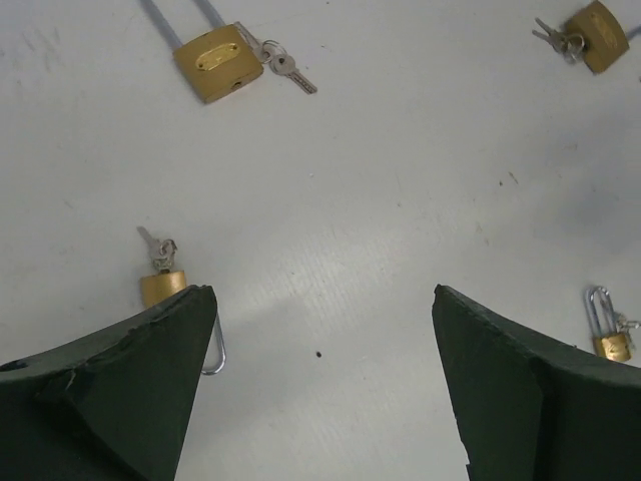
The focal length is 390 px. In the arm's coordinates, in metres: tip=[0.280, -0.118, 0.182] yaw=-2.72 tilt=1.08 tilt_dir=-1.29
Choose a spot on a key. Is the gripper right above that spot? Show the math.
Key: pixel (283, 64)
Spot straight below the gripper: (270, 304)
Offset right in the picture ~ 0.004 m
Offset up in the picture ~ 0.203 m
Picture right, in the arm's axes = (cos(yaw), sin(yaw)) = (cos(-2.72), sin(-2.72)) = (-0.912, -0.409)
Picture up, in the arm's axes = (-sin(yaw), cos(yaw)) = (0.409, -0.912)
Move = offset right * picture right + offset up * picture up = 0.004 * (-0.912, -0.409) + 0.203 * (0.409, -0.912) = (0.079, -0.187) m
New position = tip + move = (0.280, -0.118) + (0.079, -0.187) = (0.359, -0.305) m
Distance to move = sqrt(0.079**2 + (-0.187)**2) = 0.203 m
Lined up (within 0.02 m)? 0.203 >= 0.02, so no
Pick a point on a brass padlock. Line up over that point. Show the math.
Brass padlock: pixel (613, 343)
Spot straight below the gripper: (270, 304)
Offset right in the picture ~ 0.323 m
Offset up in the picture ~ -0.033 m
Picture right, in the arm's axes = (cos(yaw), sin(yaw)) = (cos(-2.72), sin(-2.72)) = (-0.912, -0.409)
Picture up, in the arm's axes = (-sin(yaw), cos(yaw)) = (0.409, -0.912)
Move = offset right * picture right + offset up * picture up = 0.323 * (-0.912, -0.409) + (-0.033) * (0.409, -0.912) = (-0.308, -0.102) m
New position = tip + move = (0.280, -0.118) + (-0.308, -0.102) = (-0.028, -0.220) m
Distance to move = sqrt((-0.308)**2 + (-0.102)**2) = 0.324 m
Lined up before moving (within 0.02 m)? 0.324 >= 0.02, so no
